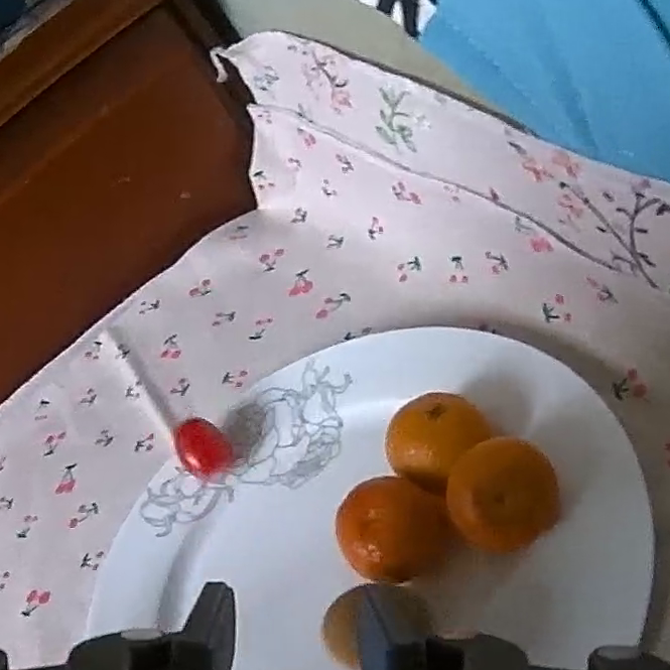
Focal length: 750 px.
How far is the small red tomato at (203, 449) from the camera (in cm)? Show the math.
Physical size ≈ 2.6 cm
Opposite edges: (190, 419), (216, 477)
Size in pixels = √((216 - 190)² + (477 - 419)²) = 64 px
Distance from the camera = focal length × physical size / size in pixels = 750 × 2.6 / 64 = 30.5 cm
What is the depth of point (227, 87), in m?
0.404
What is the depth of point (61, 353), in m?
0.452
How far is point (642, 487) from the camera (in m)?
0.200
